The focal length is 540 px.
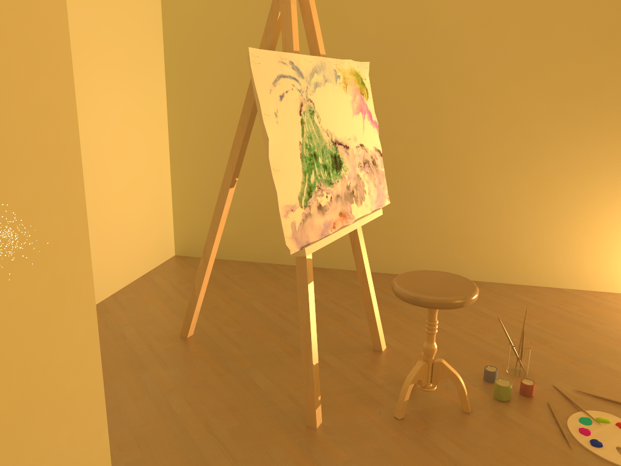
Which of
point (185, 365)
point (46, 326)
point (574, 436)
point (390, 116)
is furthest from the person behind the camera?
point (390, 116)

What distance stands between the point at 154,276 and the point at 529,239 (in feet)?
8.62

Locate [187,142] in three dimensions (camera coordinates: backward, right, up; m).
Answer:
(-4.07, -0.93, 0.68)

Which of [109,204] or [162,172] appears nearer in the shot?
[109,204]

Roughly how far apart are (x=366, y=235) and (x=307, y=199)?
6.34 ft

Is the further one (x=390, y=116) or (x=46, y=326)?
(x=390, y=116)

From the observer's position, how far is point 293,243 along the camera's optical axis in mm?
1933

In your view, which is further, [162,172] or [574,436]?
[162,172]

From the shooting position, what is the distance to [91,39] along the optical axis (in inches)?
122

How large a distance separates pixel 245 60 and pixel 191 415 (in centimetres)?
254

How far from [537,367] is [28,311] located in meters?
2.46

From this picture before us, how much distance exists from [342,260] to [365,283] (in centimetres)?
136

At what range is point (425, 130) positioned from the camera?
3.66 m

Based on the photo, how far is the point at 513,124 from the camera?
352cm

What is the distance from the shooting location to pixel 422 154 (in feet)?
12.1

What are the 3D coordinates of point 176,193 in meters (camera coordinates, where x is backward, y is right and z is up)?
(-4.19, -1.05, 0.31)

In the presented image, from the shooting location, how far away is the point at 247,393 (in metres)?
2.38

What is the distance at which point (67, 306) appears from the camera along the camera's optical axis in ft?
2.92

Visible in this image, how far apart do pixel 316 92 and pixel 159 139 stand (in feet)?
6.88

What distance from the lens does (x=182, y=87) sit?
396 cm

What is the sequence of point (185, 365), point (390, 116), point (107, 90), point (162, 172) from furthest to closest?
point (162, 172) → point (390, 116) → point (107, 90) → point (185, 365)

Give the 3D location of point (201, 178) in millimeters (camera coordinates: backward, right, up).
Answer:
(-4111, -832, 415)

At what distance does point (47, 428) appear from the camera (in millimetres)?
863
